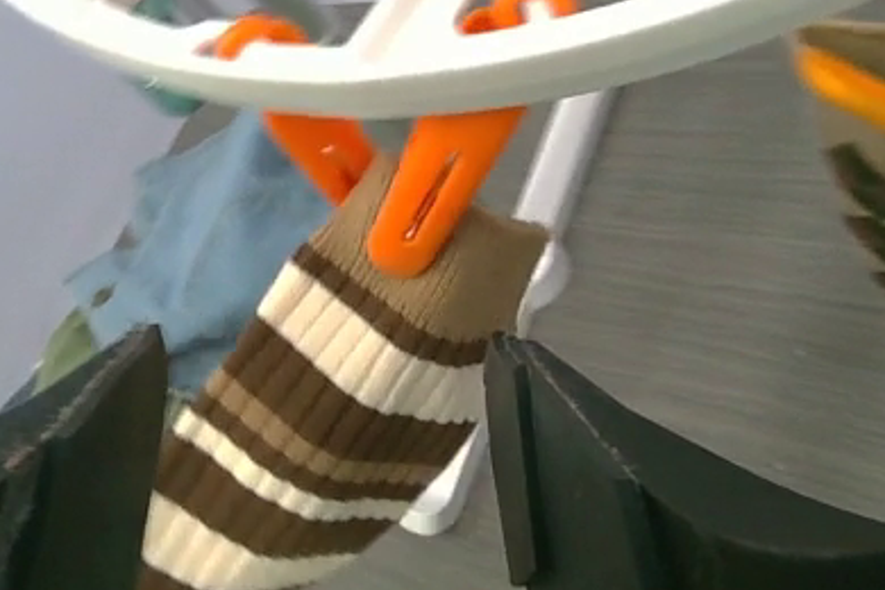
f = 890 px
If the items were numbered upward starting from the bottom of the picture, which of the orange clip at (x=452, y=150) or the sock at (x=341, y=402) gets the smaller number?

the sock

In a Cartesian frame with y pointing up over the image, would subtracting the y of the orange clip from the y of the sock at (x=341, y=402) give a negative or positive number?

negative

